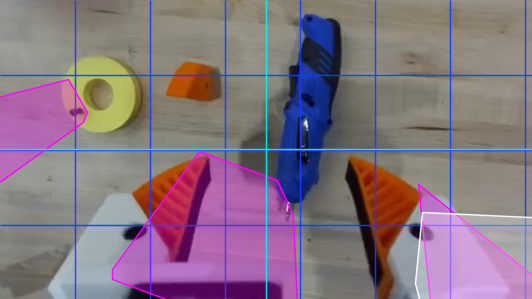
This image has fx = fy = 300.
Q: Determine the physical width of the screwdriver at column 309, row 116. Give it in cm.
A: 5.3
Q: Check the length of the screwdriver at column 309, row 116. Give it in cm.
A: 22.0
